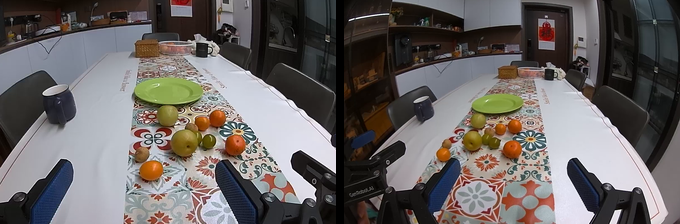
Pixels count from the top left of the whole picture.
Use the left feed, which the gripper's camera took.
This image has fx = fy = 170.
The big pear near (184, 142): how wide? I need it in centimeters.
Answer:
4.9 centimetres
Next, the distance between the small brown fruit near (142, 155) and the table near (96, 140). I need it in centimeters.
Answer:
12.5 centimetres
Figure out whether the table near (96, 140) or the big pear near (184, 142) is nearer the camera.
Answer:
the big pear
